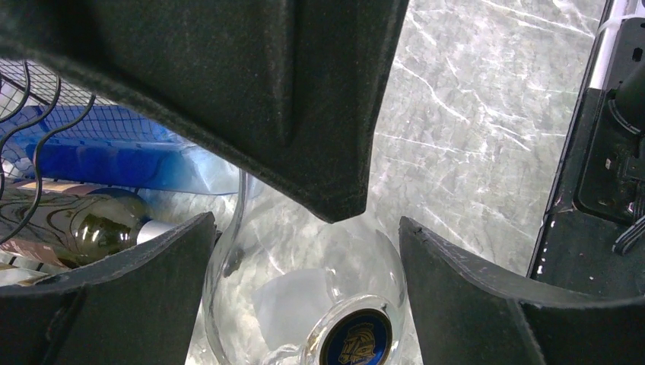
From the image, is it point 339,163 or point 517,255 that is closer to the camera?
point 339,163

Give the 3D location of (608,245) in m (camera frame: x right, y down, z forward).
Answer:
(0.207, 0.044, 0.235)

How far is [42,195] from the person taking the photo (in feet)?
0.910

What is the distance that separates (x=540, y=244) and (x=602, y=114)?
12.5 centimetres

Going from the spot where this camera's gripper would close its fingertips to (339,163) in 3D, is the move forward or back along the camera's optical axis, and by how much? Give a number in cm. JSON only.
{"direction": "back", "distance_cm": 6.5}

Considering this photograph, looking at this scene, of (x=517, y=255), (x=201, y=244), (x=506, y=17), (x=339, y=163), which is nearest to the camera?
(x=339, y=163)

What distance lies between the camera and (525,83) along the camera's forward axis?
12.01 inches

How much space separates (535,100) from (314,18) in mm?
307

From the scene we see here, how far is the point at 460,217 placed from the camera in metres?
0.269

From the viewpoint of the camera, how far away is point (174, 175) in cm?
34.1

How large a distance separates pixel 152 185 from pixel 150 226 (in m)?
0.095

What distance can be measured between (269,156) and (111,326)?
2.06 inches

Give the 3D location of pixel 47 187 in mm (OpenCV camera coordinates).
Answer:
(-240, 2, 285)

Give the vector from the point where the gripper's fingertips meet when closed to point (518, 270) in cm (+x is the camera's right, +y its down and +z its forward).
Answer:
(15.3, 4.7, 9.4)

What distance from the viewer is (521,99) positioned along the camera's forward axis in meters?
0.299

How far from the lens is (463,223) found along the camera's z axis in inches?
10.48

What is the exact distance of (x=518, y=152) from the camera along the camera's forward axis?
0.919 feet

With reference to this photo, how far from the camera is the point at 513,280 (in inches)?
3.12

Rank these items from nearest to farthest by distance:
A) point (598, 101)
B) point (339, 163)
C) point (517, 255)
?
point (339, 163), point (517, 255), point (598, 101)

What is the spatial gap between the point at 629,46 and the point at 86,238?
49.1 cm

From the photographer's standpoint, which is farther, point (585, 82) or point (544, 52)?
point (544, 52)

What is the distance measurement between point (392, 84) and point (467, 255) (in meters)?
0.272

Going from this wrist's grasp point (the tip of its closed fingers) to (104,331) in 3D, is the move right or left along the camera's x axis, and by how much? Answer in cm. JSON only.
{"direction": "left", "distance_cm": 4.1}

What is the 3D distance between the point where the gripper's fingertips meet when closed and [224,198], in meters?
0.201

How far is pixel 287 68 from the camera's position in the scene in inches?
2.52

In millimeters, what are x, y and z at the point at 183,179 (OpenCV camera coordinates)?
(-144, -6, 341)

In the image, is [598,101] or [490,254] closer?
[490,254]
